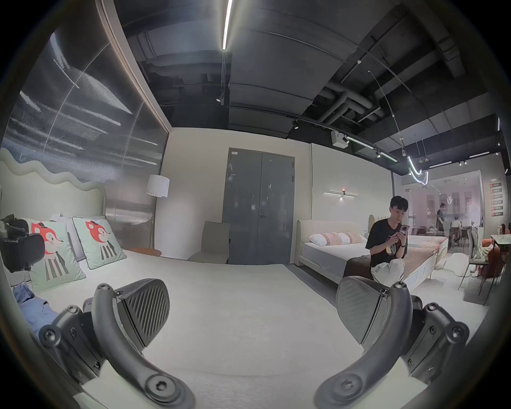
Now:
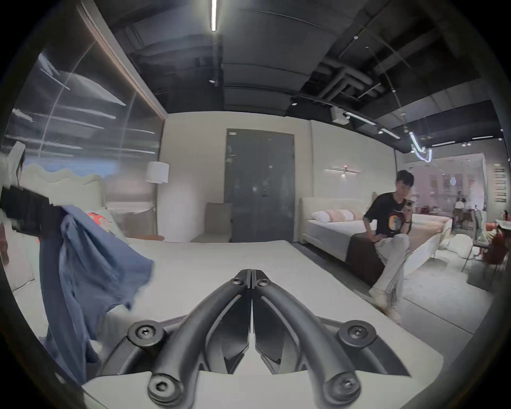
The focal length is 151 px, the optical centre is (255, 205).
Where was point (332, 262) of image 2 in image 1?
[328, 286]
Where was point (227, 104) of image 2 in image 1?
[231, 123]
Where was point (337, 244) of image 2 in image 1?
[333, 267]
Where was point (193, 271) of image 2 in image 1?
[192, 292]
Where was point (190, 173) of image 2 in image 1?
[190, 189]
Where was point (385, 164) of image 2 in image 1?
[382, 188]
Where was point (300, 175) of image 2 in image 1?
[298, 197]
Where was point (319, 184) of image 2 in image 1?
[317, 207]
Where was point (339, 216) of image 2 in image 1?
[336, 239]
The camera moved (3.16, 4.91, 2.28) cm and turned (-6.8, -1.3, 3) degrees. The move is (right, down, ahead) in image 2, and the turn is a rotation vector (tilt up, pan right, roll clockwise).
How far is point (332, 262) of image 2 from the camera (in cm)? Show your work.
In image 1: (328, 286)
Lens distortion: too large to triangulate
Depth by eye ≈ 192.5 cm
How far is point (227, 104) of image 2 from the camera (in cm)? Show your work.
In image 1: (231, 123)
Lens distortion: too large to triangulate
Depth by eye ≈ 256.9 cm
